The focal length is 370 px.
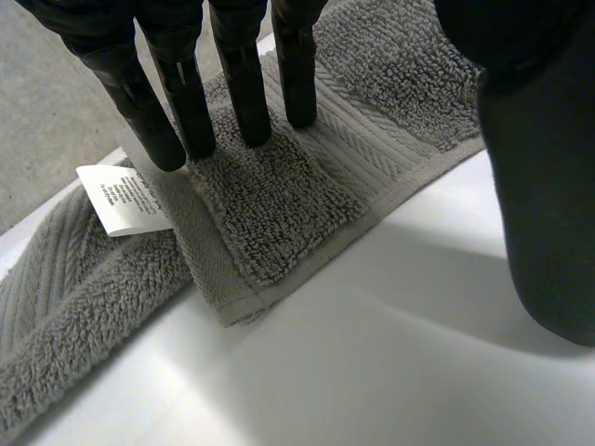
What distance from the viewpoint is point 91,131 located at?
562mm

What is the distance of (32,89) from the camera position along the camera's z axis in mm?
507

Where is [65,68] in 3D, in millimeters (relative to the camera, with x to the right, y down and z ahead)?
(-341, -232, 529)

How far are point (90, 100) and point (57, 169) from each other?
0.117 meters

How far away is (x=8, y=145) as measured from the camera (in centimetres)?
49.9

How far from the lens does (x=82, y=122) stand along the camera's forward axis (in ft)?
1.813

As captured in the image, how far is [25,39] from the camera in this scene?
1.625 feet

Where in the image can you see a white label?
[120,200]

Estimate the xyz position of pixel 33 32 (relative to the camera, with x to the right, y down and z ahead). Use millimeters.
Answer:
(-365, -267, 500)

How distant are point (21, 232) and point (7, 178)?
3.44 inches

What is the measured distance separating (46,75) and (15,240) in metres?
0.238

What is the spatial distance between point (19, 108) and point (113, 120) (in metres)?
0.121

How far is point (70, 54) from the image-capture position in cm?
53.1

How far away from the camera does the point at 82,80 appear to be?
1.786 ft

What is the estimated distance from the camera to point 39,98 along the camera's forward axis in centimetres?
51.4
